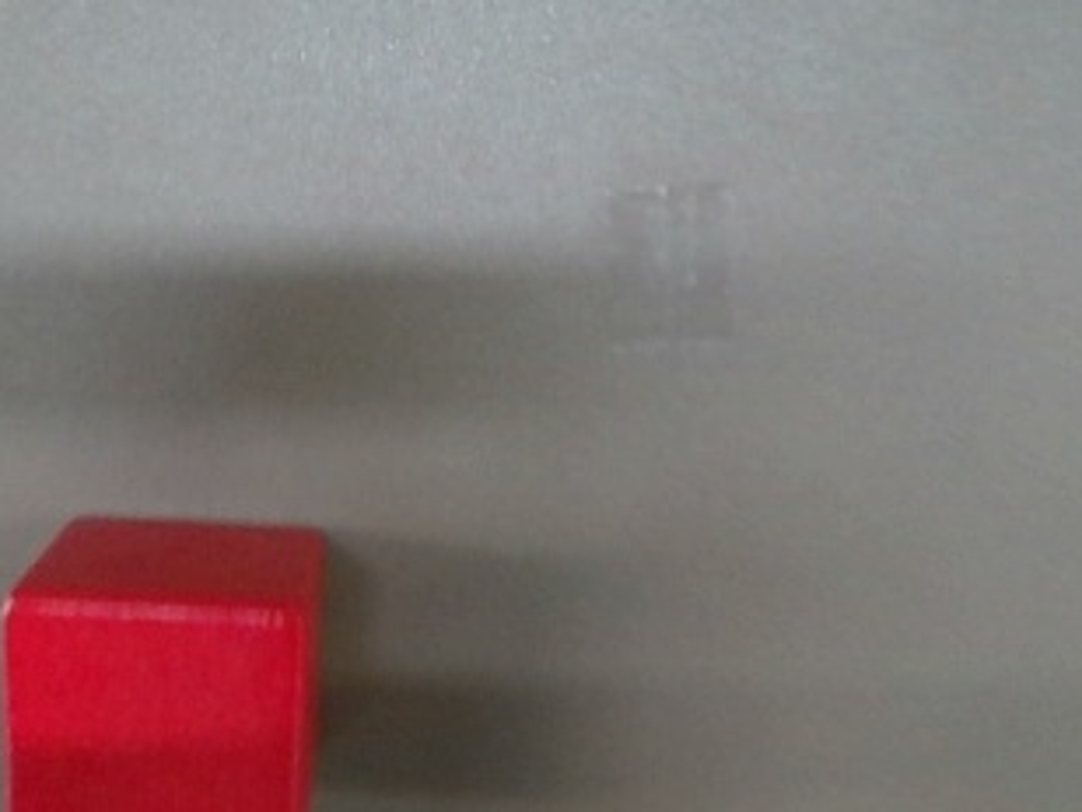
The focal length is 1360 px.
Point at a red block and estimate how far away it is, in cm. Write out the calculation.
Pixel: (159, 638)
Edge pixels: (8, 691), (312, 705)
Apparent size = sqrt((312 - 8)^2 + (705 - 691)^2) = 304 px
Actual size: about 4.9 cm
Distance = focal length * actual size / apparent size = 1360 * 4.9 / 304 = 21.9 cm
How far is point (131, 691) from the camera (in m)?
0.219
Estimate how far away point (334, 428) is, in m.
0.259
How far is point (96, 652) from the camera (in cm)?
21.8
